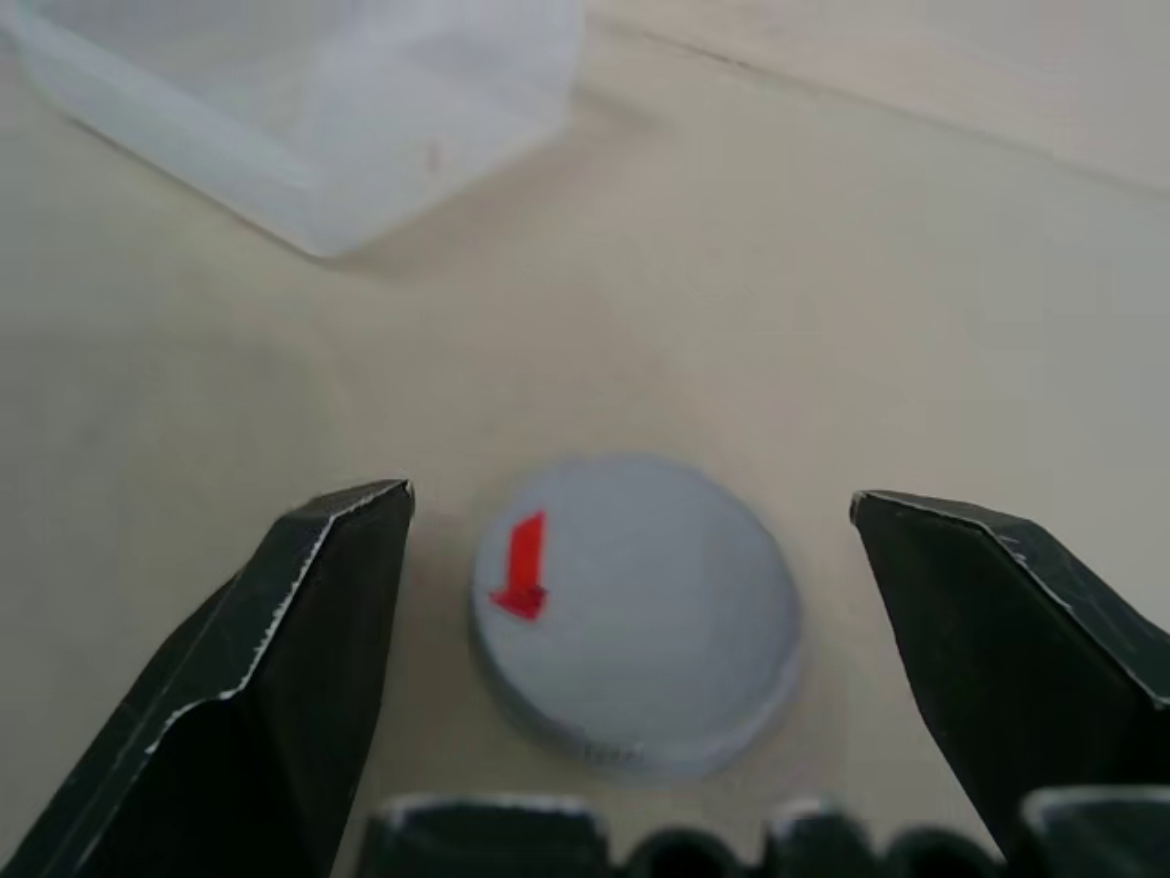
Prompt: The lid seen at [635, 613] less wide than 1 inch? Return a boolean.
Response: False

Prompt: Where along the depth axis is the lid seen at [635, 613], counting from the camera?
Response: 9.9 centimetres

